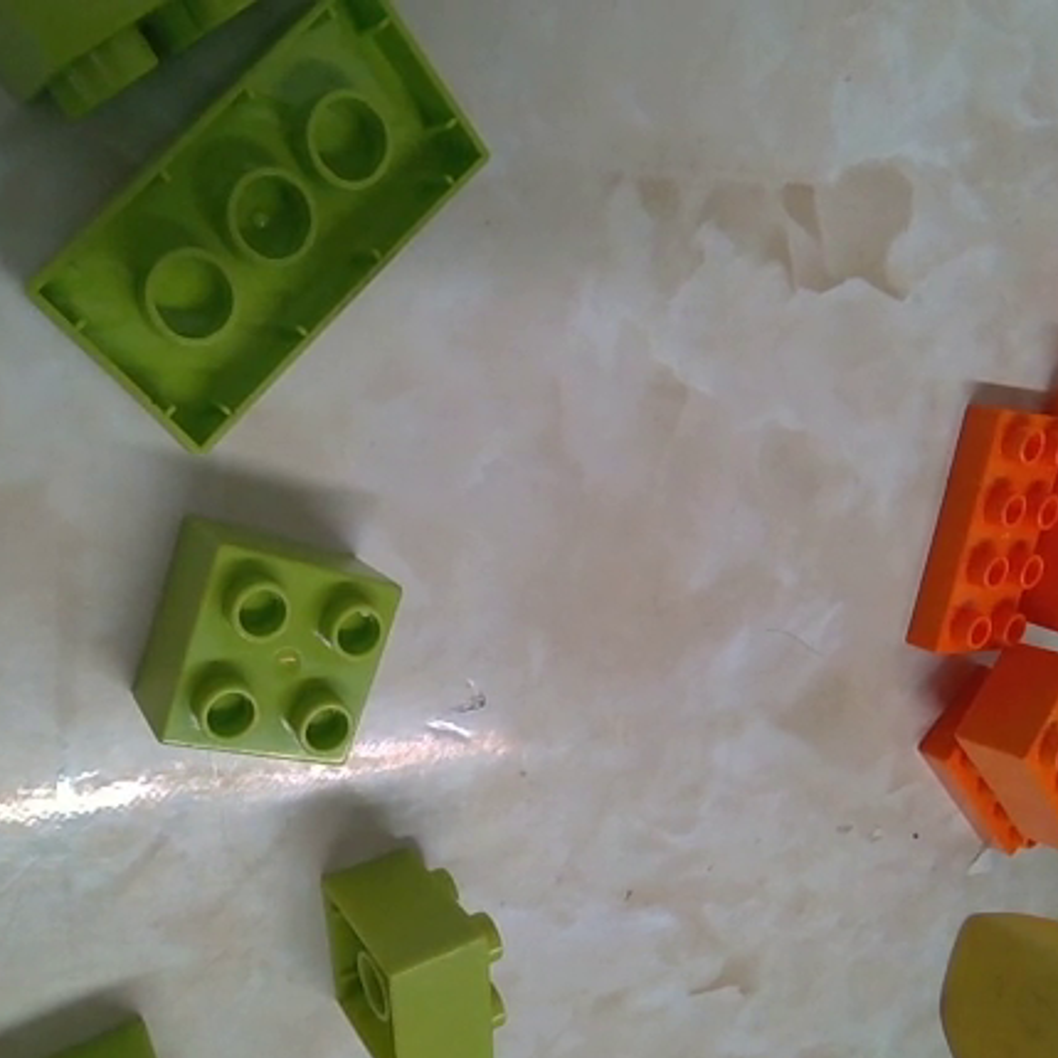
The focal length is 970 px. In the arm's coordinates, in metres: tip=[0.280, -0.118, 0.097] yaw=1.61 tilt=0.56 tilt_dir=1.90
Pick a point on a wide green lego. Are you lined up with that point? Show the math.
Wide green lego: at (265, 208)
Going straight down, the gripper lands at: (249, 719)
Gap right in the picture ≈ 0.010 m
Gap up in the picture ≈ 0.073 m
Picture right, in the arm's axes = (cos(yaw), sin(yaw)) = (cos(1.61), sin(1.61)) = (-0.039, 0.999)
Picture up, in the arm's axes = (-sin(yaw), cos(yaw)) = (-0.999, -0.039)
Move = gap right × picture right + gap up × picture up = 0.010 × (-0.039, 0.999) + 0.073 × (-0.999, -0.039) = (-0.073, 0.007) m
Goal = tip + move = (0.280, -0.118) + (-0.073, 0.007) = (0.207, -0.111) m
Distance to move = √((-0.073)² + 0.007²) = 0.073 m
Lined up (within 0.02 m)? 0.073 ≥ 0.02, so no
